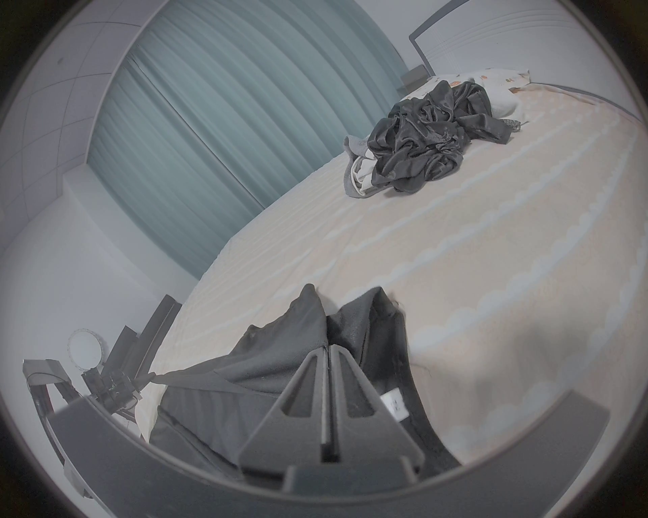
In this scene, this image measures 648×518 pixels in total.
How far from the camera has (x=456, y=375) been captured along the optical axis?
0.087 meters

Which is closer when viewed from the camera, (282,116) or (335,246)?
(335,246)

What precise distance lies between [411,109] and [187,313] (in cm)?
110.8

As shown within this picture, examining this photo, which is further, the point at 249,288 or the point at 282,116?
the point at 282,116

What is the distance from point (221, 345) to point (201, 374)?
69 mm

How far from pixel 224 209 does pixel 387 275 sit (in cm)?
184.4

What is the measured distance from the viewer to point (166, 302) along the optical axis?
67.23 inches

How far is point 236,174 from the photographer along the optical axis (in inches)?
54.47

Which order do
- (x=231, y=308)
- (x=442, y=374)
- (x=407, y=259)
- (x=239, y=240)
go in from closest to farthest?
(x=442, y=374), (x=407, y=259), (x=231, y=308), (x=239, y=240)

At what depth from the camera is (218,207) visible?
157.1 centimetres

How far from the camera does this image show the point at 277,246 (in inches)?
18.50

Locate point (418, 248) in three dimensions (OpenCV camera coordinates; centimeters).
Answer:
(10.6, -1.2, 18.1)

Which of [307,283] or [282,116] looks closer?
[307,283]

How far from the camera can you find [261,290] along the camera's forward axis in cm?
34.8

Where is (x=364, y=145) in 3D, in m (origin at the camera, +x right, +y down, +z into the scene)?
(0.084, -0.238, 0.321)

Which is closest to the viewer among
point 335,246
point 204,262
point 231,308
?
point 335,246

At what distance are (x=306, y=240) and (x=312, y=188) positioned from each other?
1.431ft

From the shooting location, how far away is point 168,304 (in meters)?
1.721

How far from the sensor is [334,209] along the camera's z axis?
40.2 cm

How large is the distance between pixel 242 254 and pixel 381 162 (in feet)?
2.039

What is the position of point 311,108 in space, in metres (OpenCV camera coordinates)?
(-0.094, -1.158, 1.079)

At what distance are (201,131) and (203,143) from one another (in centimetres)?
11.3

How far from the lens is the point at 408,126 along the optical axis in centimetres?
24.4
